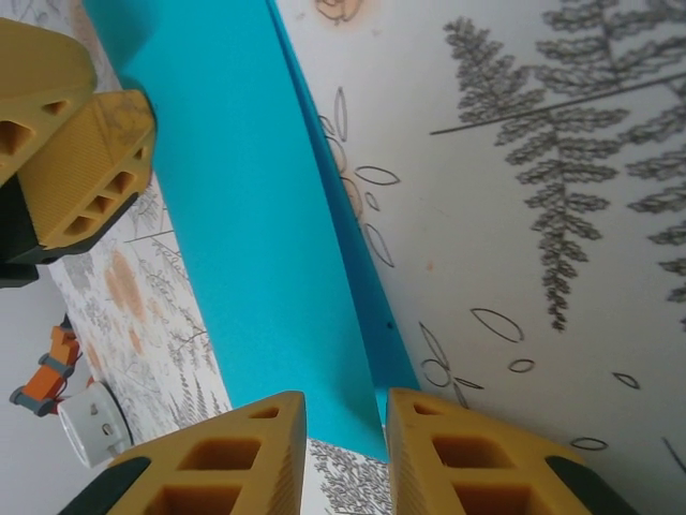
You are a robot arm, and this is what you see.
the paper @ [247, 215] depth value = 12 centimeters
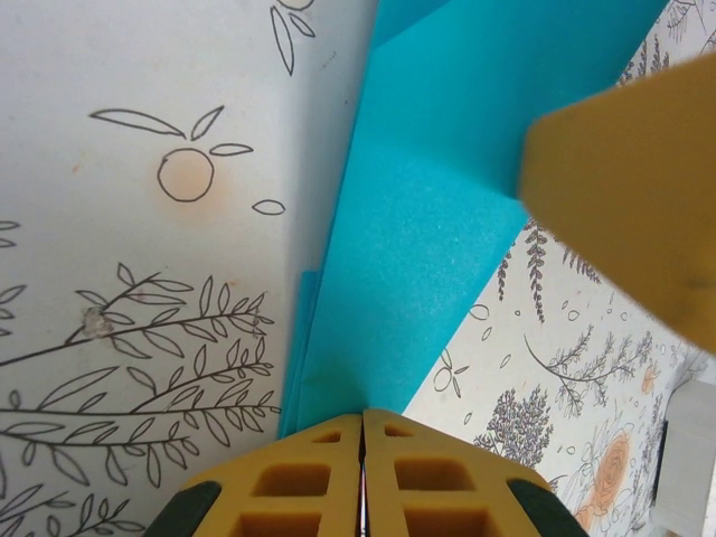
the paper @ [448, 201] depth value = 9 centimeters
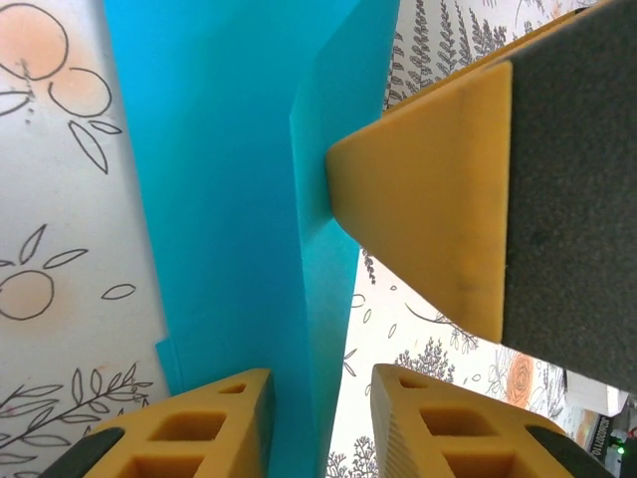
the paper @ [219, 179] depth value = 8 centimeters
